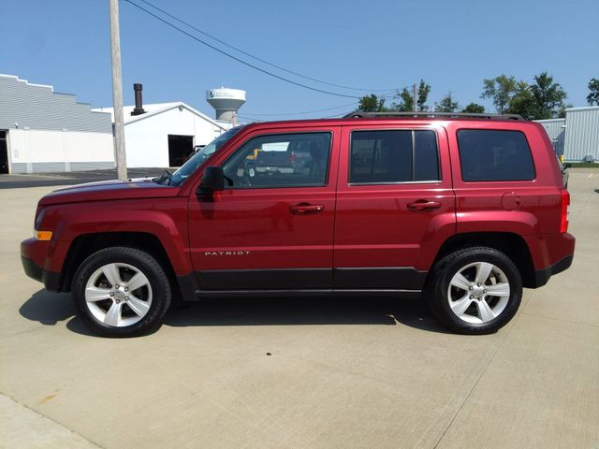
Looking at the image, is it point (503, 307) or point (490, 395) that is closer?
point (490, 395)

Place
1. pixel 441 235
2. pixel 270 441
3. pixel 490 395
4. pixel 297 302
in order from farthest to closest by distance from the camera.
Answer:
pixel 297 302, pixel 441 235, pixel 490 395, pixel 270 441

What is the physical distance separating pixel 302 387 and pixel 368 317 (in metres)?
1.50

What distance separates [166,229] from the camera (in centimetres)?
394

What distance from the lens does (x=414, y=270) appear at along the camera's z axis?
406cm

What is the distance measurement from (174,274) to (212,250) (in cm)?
50

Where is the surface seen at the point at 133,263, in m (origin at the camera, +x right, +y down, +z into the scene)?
(-1.40, 0.33, 4.02)

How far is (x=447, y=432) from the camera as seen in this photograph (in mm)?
2760

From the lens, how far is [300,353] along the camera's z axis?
379 centimetres

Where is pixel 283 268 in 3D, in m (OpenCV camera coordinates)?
(-0.14, 0.38, 4.02)

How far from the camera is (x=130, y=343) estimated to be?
4.02 m

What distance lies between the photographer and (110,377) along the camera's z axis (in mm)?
3416

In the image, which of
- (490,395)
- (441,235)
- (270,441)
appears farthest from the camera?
(441,235)

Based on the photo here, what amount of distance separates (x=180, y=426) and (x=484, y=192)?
9.62 feet

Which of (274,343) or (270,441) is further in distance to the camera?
(274,343)

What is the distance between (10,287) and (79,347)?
232cm

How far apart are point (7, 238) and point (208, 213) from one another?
642cm

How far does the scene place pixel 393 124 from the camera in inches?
162

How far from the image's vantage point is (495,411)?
9.75 ft

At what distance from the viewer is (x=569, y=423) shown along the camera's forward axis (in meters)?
2.84

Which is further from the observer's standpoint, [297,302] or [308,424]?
[297,302]

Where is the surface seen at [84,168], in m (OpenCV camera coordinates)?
(-18.27, -4.74, 40.53)

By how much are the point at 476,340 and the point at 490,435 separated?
4.71ft
